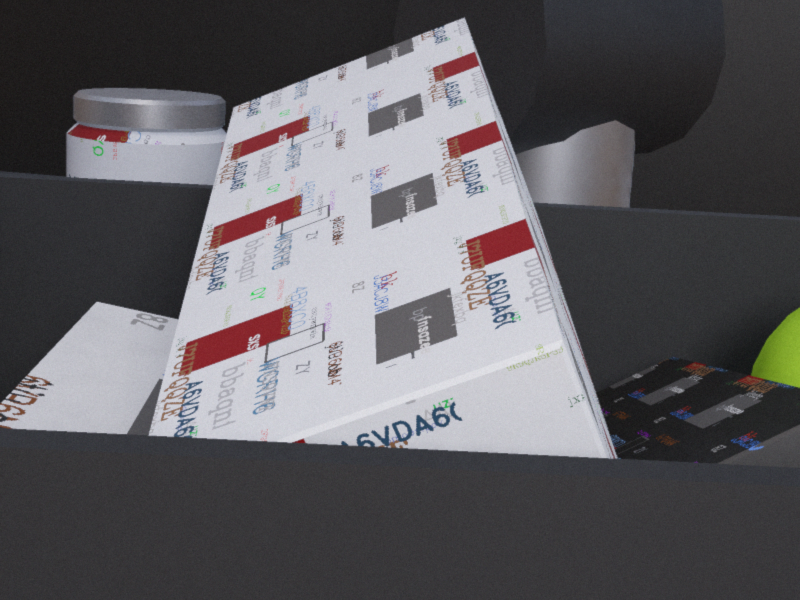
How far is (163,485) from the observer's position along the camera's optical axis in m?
0.184

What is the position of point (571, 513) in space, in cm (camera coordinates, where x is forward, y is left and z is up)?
(18.6, -2.4, -3.0)

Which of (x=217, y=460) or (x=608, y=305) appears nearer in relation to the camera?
(x=217, y=460)

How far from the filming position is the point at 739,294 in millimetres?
438

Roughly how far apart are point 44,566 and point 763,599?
0.102 m

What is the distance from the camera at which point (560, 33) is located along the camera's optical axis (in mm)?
549

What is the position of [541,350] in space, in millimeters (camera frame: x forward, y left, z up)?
(199, -21, -8)

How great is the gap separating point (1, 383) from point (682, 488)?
1.014ft

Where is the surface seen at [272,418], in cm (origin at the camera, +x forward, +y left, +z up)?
(21.1, 2.0, -1.9)

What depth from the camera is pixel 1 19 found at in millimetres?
1243

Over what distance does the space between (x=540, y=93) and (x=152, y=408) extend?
30.1cm

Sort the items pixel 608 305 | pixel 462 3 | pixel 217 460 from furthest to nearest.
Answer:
1. pixel 462 3
2. pixel 608 305
3. pixel 217 460

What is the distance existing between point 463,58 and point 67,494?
0.189m

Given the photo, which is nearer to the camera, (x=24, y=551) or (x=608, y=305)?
(x=24, y=551)

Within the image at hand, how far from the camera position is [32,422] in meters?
0.273

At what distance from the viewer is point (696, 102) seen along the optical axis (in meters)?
0.615

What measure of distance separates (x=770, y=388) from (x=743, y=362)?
0.442ft

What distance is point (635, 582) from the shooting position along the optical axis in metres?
0.188

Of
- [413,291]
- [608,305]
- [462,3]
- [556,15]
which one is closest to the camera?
[413,291]

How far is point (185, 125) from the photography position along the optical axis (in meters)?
0.628

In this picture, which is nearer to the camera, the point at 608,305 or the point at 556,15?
the point at 608,305

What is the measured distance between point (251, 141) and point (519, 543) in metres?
0.185

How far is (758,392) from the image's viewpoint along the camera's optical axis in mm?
313
